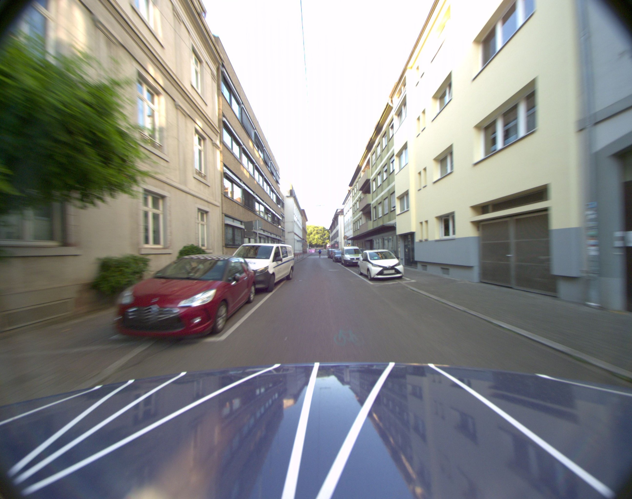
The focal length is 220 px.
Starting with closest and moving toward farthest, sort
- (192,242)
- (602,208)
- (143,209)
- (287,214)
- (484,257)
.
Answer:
(602,208) < (143,209) < (484,257) < (192,242) < (287,214)

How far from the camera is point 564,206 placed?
17.0ft

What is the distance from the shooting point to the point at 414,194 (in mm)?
13248

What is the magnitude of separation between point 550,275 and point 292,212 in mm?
47673

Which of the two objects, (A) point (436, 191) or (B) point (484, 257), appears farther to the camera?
(A) point (436, 191)

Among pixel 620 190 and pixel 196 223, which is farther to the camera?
pixel 196 223

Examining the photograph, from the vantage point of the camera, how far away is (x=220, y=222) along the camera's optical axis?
12.5 meters

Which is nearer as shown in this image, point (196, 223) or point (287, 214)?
point (196, 223)

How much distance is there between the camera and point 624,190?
4.47m

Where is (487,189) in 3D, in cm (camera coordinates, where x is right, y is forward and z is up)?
(577, 753, 211)

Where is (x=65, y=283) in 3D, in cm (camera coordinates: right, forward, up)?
(-551, 487, -70)

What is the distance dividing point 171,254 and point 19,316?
14.5 ft

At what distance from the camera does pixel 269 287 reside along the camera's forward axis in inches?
320

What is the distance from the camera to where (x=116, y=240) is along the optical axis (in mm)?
6098

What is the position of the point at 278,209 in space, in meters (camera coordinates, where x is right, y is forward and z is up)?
(-5.43, 31.22, 5.99)

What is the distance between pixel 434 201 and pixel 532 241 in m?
5.23

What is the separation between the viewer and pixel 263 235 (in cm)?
2208

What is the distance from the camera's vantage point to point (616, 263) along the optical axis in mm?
4534

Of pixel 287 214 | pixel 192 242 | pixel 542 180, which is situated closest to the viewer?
pixel 542 180

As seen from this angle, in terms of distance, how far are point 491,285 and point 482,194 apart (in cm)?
323

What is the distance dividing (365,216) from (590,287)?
83.0 feet

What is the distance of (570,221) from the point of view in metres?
5.07

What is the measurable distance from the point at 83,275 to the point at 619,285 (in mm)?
11719
